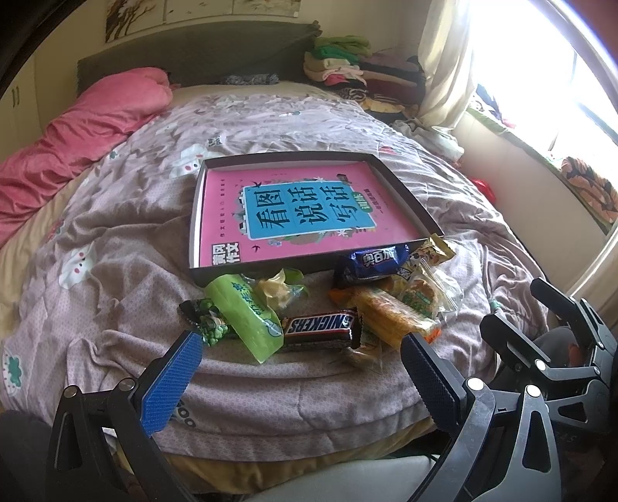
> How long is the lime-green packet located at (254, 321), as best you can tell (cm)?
7.8cm
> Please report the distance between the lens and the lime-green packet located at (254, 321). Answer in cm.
18.3cm
